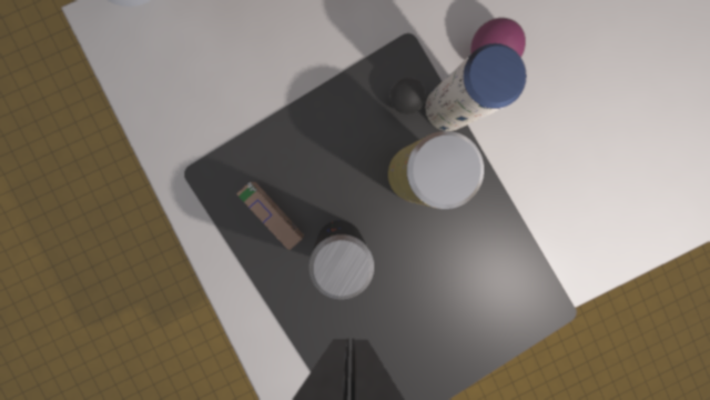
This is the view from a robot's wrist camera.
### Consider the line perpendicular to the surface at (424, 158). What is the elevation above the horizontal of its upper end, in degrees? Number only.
90

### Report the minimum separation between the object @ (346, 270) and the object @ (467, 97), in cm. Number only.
15

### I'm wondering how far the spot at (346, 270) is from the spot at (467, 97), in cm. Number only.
17

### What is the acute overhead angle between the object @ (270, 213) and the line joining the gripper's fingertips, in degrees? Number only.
47

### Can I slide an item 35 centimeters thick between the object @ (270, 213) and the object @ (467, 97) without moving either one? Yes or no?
no

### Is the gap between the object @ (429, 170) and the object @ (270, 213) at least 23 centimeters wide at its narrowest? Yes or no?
no

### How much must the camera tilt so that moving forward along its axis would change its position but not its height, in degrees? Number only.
86

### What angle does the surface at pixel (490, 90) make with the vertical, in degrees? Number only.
90

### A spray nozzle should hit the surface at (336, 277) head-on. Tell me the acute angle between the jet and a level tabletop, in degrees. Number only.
90

